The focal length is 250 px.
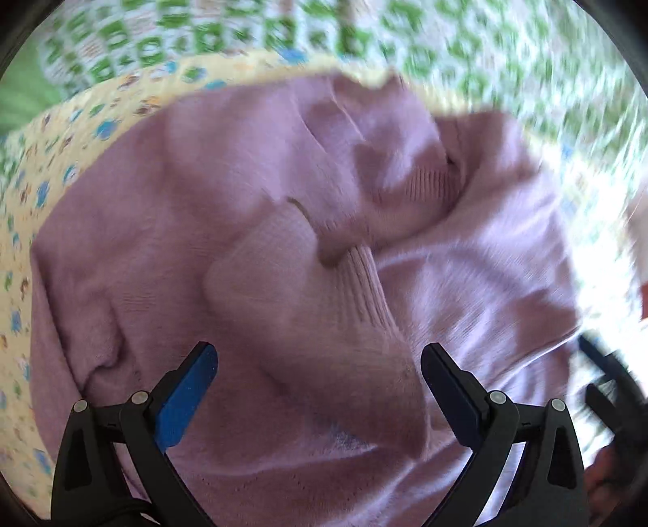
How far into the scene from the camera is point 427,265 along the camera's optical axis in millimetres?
150

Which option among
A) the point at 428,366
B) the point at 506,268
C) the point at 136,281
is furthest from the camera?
the point at 506,268

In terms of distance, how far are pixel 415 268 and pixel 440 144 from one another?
0.10m

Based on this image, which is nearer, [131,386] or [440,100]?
[131,386]

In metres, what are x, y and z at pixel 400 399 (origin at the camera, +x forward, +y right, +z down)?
(0.097, 0.036, 0.056)

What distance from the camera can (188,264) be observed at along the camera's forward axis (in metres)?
0.13

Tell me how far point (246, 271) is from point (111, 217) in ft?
0.38

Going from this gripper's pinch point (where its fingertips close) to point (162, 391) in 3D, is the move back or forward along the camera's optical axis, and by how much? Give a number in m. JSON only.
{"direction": "back", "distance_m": 0.064}

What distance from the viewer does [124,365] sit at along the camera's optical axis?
4.73 inches

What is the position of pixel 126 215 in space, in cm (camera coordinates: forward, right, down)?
(13.1, -13.2, -4.0)

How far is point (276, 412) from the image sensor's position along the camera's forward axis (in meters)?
0.12

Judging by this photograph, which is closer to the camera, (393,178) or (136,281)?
(136,281)

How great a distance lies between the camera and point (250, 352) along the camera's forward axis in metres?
0.12

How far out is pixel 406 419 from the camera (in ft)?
0.31

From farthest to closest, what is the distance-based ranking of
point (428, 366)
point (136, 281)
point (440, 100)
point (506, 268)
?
1. point (440, 100)
2. point (506, 268)
3. point (136, 281)
4. point (428, 366)

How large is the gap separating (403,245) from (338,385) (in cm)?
9.3

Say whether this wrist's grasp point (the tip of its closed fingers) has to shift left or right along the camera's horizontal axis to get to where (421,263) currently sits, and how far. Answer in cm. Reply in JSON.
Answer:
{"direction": "right", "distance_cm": 6.6}

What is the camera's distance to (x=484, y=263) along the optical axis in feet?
0.49

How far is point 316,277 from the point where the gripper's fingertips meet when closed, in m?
0.03

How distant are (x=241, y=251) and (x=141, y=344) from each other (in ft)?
0.28

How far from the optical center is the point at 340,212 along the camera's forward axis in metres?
0.15

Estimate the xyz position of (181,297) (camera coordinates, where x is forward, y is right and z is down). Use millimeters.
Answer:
(128, -79, 14)

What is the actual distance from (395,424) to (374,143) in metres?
0.17

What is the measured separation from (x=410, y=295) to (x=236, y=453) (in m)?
0.14

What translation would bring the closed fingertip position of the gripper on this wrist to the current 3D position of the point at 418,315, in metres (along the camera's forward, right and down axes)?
(0.013, 0.061, -0.009)

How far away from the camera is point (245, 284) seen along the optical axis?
124 mm
